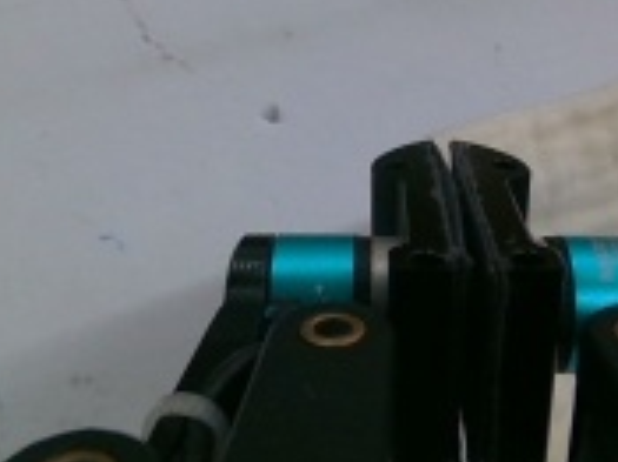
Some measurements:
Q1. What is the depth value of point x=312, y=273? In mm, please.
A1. Approximately 86 mm.

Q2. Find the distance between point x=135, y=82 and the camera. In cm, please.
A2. Approximately 21.6 cm.

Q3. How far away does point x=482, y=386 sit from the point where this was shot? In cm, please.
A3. Approximately 8.4 cm.

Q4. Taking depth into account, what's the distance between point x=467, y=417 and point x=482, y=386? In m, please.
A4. Approximately 0.005 m.

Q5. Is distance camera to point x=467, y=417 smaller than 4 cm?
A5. No.

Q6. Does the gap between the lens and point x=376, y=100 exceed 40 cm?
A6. No.

